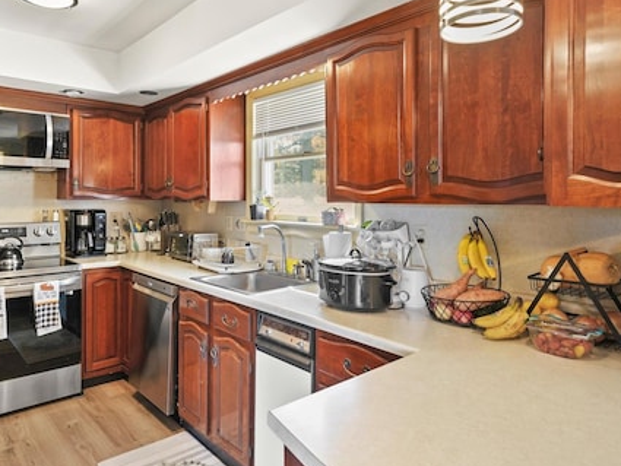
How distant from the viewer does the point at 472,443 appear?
935 mm

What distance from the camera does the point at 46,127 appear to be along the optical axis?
318 cm

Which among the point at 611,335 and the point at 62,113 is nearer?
the point at 611,335

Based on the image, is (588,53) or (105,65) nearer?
(588,53)

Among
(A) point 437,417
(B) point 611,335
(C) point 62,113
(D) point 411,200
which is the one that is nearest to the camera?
(A) point 437,417

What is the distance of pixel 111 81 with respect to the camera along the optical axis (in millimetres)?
3269

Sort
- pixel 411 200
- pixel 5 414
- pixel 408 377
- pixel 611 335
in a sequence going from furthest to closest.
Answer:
1. pixel 5 414
2. pixel 411 200
3. pixel 611 335
4. pixel 408 377

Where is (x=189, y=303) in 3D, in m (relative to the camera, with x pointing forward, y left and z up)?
(2.59, 0.71, -0.40)

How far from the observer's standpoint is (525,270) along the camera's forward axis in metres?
1.87

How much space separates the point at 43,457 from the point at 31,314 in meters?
0.90

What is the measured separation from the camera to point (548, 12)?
1.32m

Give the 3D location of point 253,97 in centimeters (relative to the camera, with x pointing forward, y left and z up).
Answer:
(320, 42, 100)

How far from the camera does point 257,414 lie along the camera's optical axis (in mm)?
2137

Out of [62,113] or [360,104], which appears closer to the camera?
[360,104]

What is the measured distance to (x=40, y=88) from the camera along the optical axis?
123 inches

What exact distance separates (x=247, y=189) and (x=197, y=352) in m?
1.23

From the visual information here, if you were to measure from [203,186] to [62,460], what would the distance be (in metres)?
1.81

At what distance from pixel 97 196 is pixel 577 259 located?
10.7ft

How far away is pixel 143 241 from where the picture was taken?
12.6 feet

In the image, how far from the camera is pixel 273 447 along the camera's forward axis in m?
2.03

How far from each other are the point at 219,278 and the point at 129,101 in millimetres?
1895

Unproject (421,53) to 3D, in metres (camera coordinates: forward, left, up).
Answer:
(1.80, -0.44, 0.73)

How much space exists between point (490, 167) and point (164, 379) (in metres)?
2.24
